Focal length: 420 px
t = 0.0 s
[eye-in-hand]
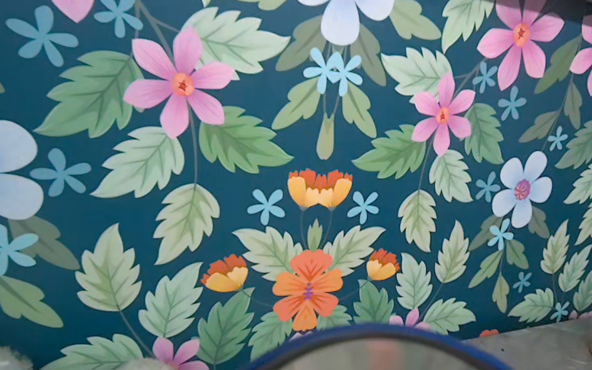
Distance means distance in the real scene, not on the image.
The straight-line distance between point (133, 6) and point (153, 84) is 50 mm.
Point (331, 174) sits 396 mm from the camera.
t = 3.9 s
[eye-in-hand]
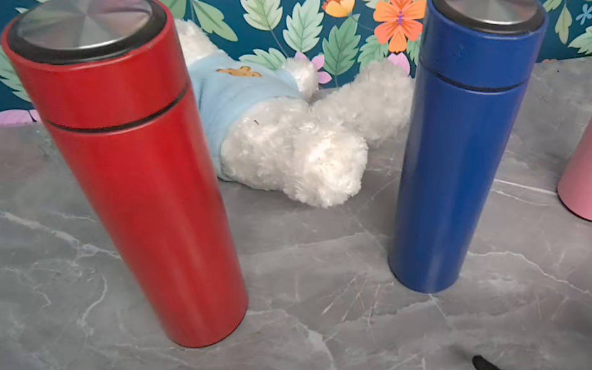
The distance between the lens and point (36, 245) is 418 mm.
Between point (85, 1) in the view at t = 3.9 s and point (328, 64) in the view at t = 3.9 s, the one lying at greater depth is point (328, 64) in the view at t = 3.9 s.
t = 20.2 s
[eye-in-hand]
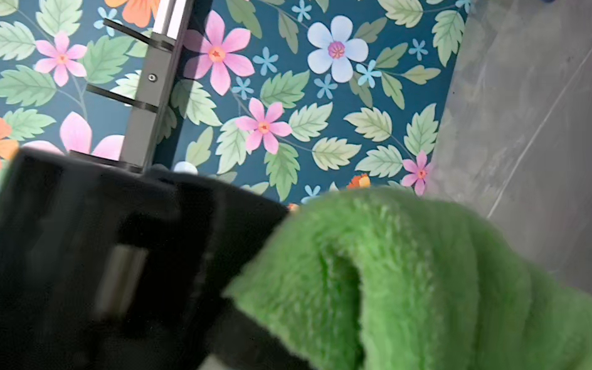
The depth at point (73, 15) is 615 mm.
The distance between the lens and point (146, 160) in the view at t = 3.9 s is 219 mm.
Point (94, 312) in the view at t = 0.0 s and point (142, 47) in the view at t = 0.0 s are 205 mm apart.
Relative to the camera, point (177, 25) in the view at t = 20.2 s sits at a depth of 587 mm.
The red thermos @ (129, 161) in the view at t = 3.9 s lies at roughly 217 mm from the camera.
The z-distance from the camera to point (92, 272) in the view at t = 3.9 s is 391 mm.
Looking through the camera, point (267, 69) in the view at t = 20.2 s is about 623 mm away.
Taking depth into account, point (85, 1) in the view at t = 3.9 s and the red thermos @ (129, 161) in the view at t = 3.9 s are 67 mm apart.
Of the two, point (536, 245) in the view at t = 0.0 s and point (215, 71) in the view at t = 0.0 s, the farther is point (536, 245) in the view at t = 0.0 s.
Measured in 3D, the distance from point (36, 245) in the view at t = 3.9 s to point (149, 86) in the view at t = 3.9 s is 281 mm.
